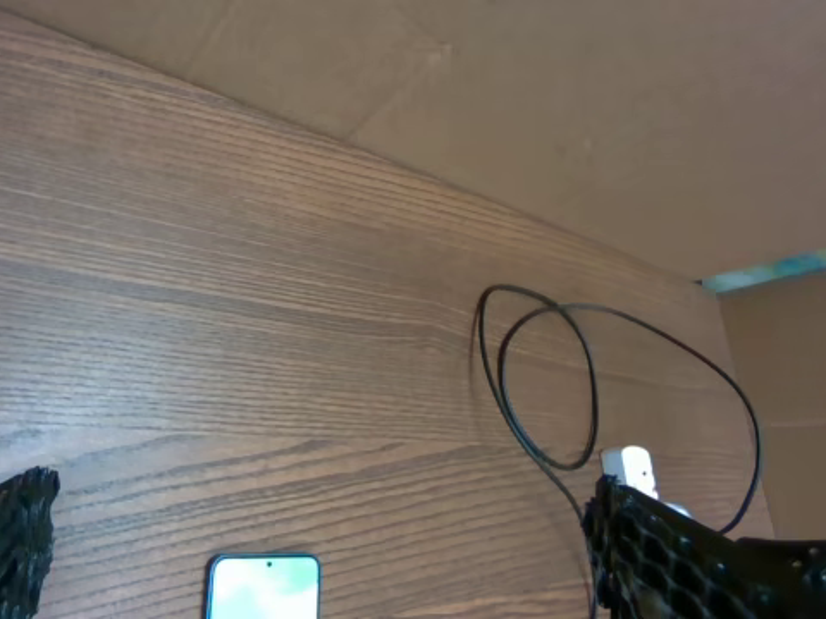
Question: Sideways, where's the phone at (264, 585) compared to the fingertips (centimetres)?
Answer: For the phone at (264, 585): 4.1 cm left.

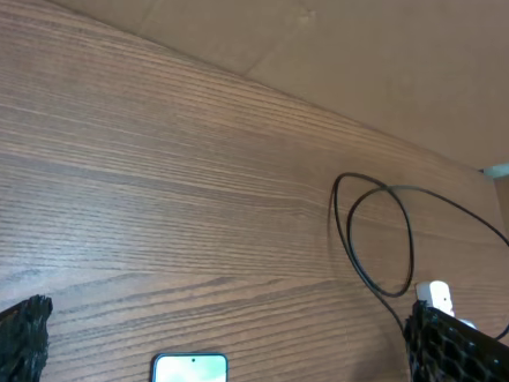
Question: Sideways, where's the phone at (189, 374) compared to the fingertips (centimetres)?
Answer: For the phone at (189, 374): 4.1 cm left.

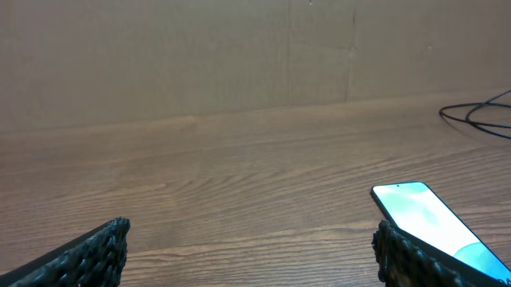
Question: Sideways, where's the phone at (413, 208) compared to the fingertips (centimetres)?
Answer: For the phone at (413, 208): 19.2 cm right.

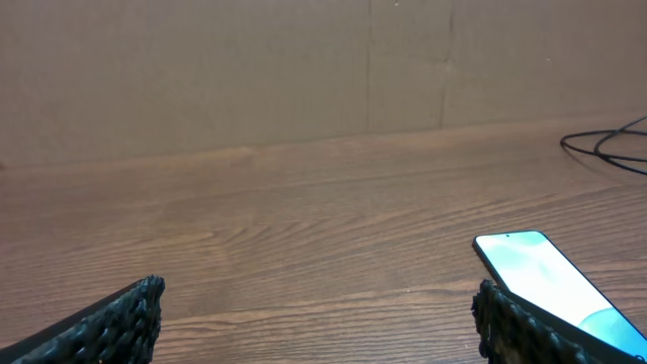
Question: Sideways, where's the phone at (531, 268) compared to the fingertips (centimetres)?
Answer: For the phone at (531, 268): 19.5 cm right.

